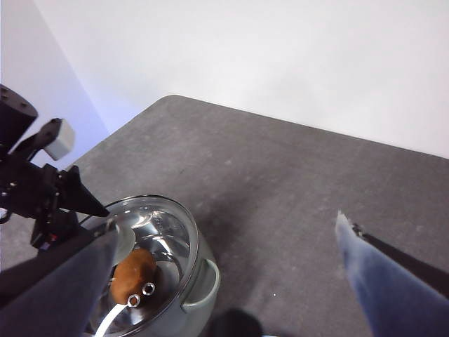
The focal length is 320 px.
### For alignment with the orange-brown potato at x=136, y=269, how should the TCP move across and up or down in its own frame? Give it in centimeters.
14.3cm left and 25.0cm down

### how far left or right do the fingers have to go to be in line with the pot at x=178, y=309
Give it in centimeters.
6.6cm left

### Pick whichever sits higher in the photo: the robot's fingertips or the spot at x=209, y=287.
the robot's fingertips

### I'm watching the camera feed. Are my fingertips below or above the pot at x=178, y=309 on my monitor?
above

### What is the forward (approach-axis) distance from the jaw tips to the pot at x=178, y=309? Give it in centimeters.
20.3cm

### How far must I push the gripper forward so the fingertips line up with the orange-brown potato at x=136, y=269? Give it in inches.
11.1in

